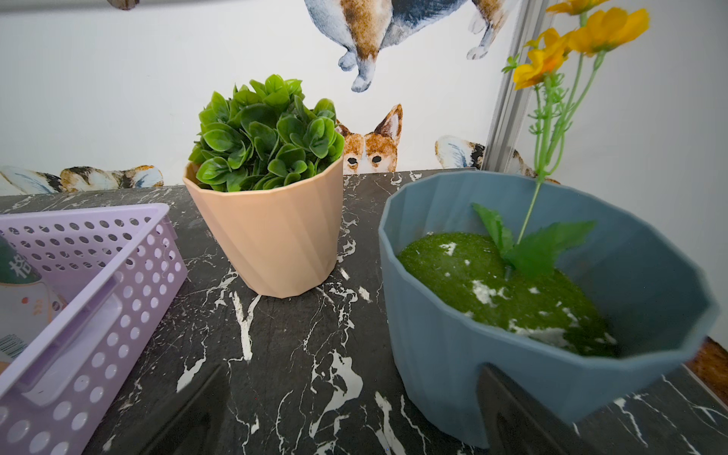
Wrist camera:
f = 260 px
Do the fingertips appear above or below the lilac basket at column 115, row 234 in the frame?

below

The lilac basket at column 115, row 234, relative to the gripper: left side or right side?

left

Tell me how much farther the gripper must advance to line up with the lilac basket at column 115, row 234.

171 mm

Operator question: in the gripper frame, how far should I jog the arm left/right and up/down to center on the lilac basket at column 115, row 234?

249 mm to the left, then 33 mm down

